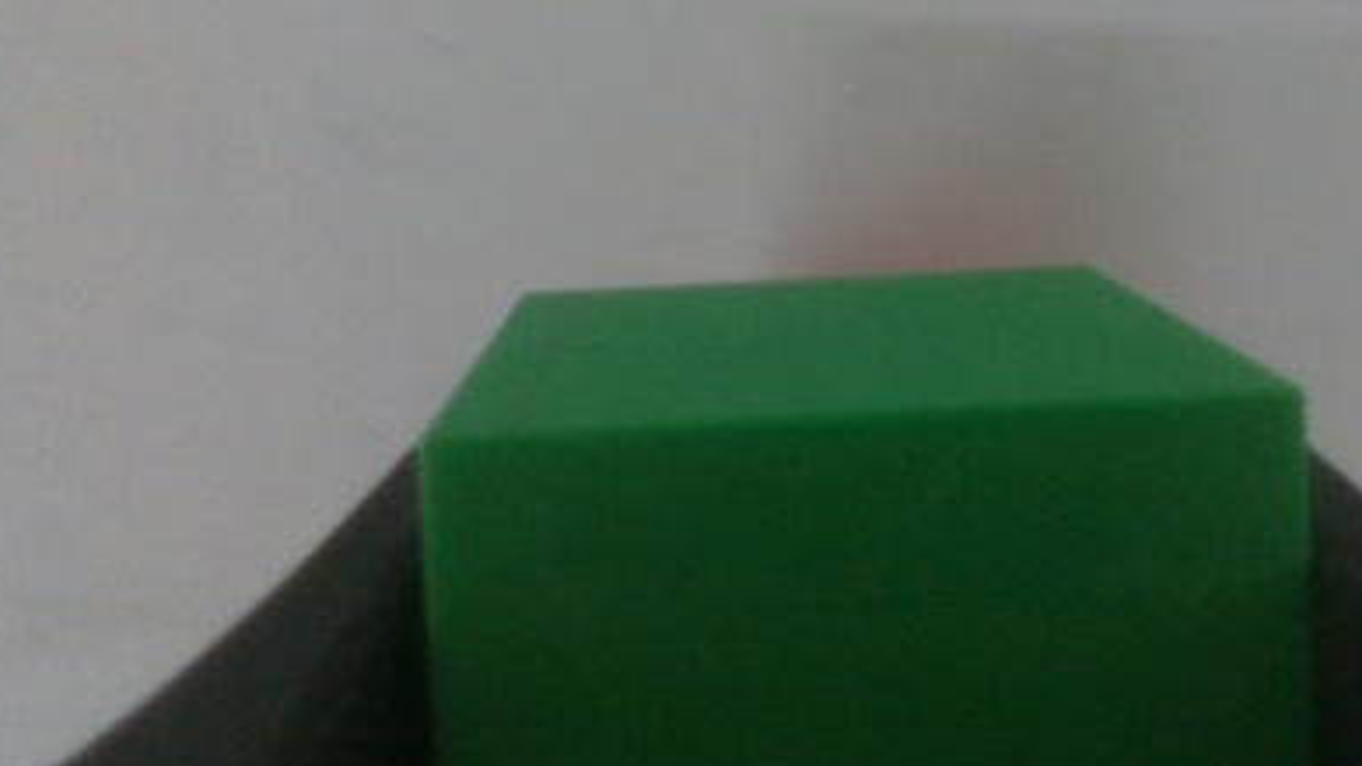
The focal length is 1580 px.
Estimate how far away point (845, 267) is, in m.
0.252
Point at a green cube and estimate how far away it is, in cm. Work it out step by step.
Position in the image: (866, 526)
Endpoints: (425, 526), (1307, 526)
Span in pixels = 1307 − 425 = 882 px
Physical span ≈ 5.4 cm
Depth = focal length × physical span ÷ span in pixels = 1580 × 5.4 ÷ 882 = 9.7 cm
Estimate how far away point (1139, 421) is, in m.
0.102
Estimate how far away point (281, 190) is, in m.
0.243
